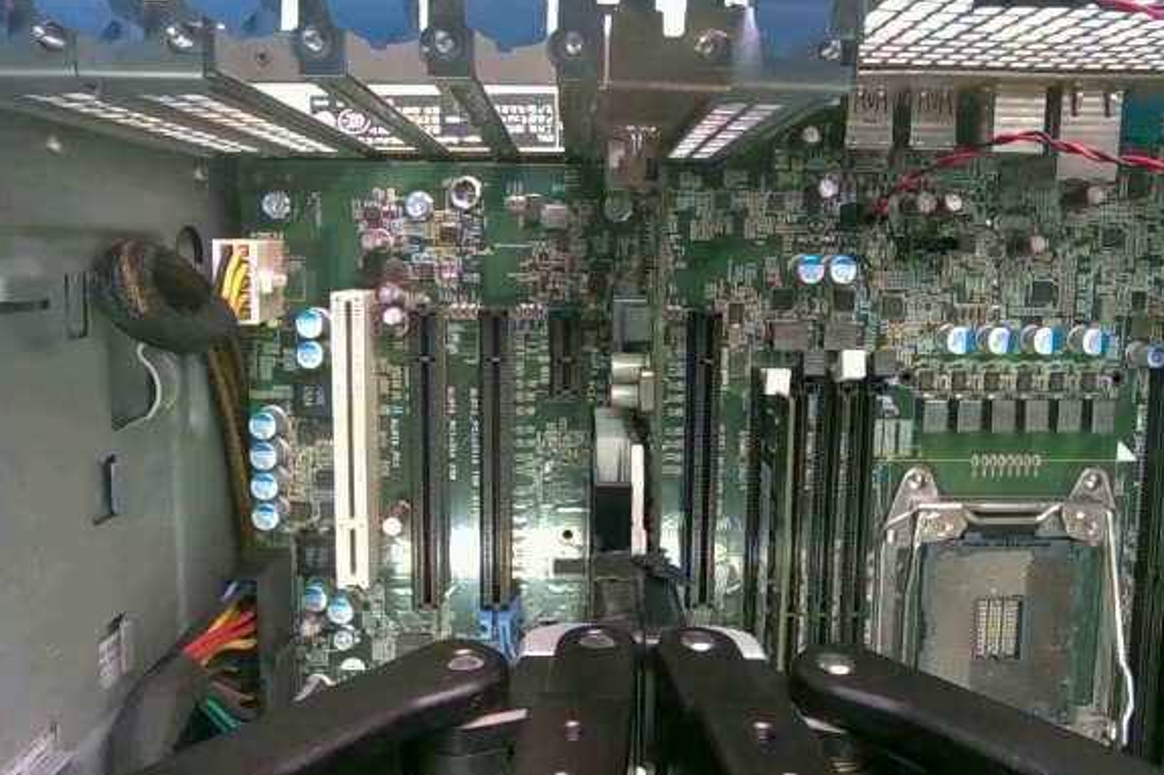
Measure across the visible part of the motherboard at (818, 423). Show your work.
Real size ≈ 27.9 cm
Edges: (251, 376), (1162, 452)
Size in the image = sqrt((1162 - 251)^2 + (452 - 376)^2) = 914 px
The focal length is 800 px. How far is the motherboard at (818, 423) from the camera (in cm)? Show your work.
Distance = focal length * real size / size in the image = 800 * 27.9 / 914 = 24.4 cm
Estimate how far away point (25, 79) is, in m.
0.127
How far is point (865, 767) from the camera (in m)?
0.095
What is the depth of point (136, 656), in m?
0.193
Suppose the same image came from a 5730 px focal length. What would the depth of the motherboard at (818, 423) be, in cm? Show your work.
Distance = focal length * real size / size in the image = 5730 * 27.9 / 914 = 174.9 cm
